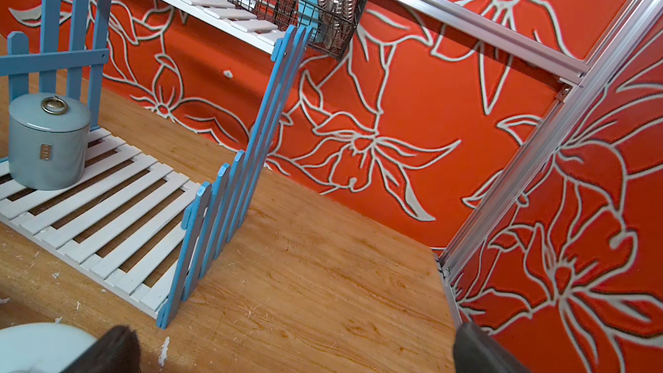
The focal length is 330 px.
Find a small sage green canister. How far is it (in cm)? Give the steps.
Location: (50, 120)
Endpoints: (48, 190), (50, 93)
Span in pixels = √((50 - 48)² + (190 - 93)²) = 97 px
Physical span ≈ 11.0 cm
Depth = focal length × physical span / span in pixels = 330 × 11.0 / 97 = 37.4 cm
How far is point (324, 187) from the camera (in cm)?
72.2
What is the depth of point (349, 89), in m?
0.639
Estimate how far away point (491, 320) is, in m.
0.549
